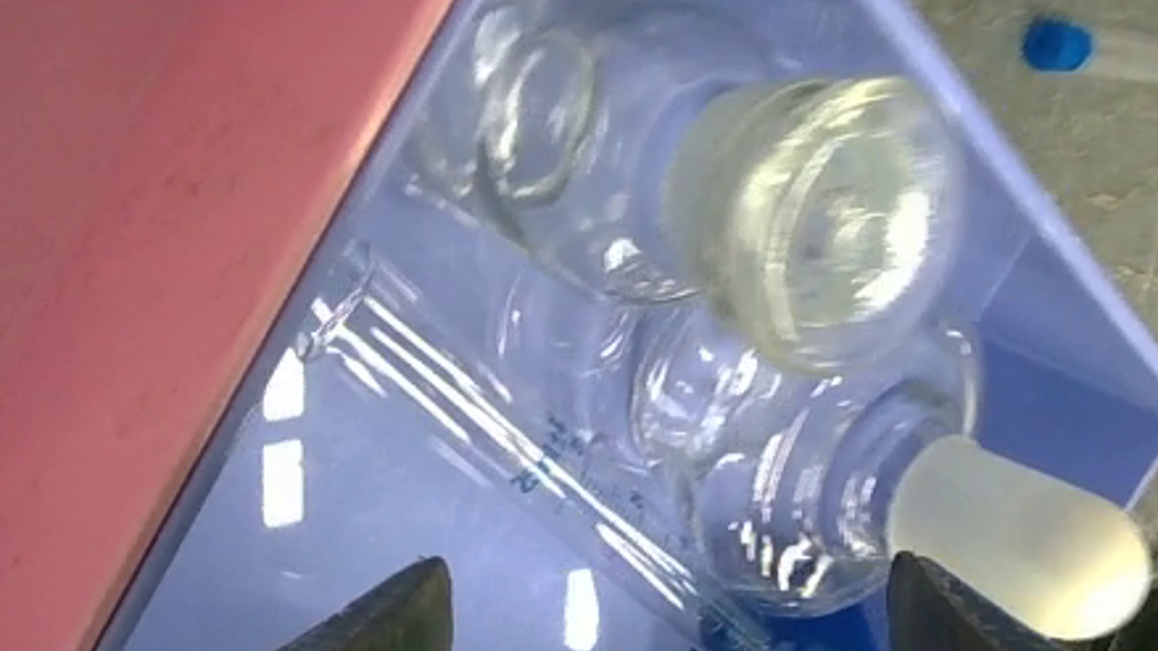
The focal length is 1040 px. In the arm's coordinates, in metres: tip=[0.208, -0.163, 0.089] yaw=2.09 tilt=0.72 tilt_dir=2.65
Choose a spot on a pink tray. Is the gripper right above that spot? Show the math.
Pink tray: at (122, 46)
Where the gripper would land: (430, 387)
Error right in the picture ≈ -0.040 m
Error up in the picture ≈ 0.069 m
Picture right, in the arm's axes = (cos(yaw), sin(yaw)) = (cos(2.09), sin(2.09)) = (-0.496, 0.868)
Picture up, in the arm's axes = (-sin(yaw), cos(yaw)) = (-0.868, -0.496)
Move = error right × picture right + error up × picture up = -0.040 × (-0.496, 0.868) + 0.069 × (-0.868, -0.496) = (-0.040, -0.069) m
New position = tip + move = (0.208, -0.163) + (-0.040, -0.069) = (0.168, -0.232) m
Distance to move = √((-0.040)² + (-0.069)²) = 0.080 m
Lined up (within 0.02 m)? 0.080 ≥ 0.02, so no
